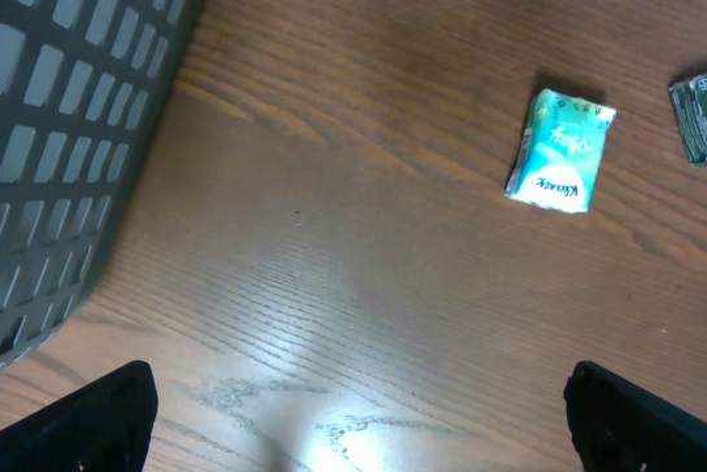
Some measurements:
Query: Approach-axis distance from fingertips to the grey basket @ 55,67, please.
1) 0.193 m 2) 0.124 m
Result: 2
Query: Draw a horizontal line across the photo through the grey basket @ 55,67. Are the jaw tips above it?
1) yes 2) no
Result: 2
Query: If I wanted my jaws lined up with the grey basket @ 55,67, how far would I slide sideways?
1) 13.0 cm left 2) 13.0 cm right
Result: 1
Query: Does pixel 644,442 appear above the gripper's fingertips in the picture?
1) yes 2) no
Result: 2
